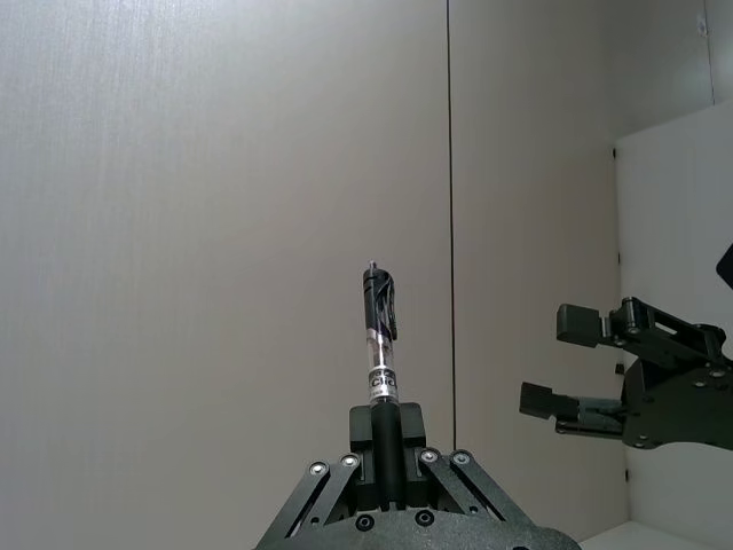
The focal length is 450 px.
Q1. From the camera, how far is the point at 464,33?
A1. 646 mm.

Q2. Find how much deeper the point at 649,205 is than the point at 480,134 in this image.
A2. 149 mm.

Q3. what is distance between the point at 501,338 and the point at 548,234
A3. 201 mm.

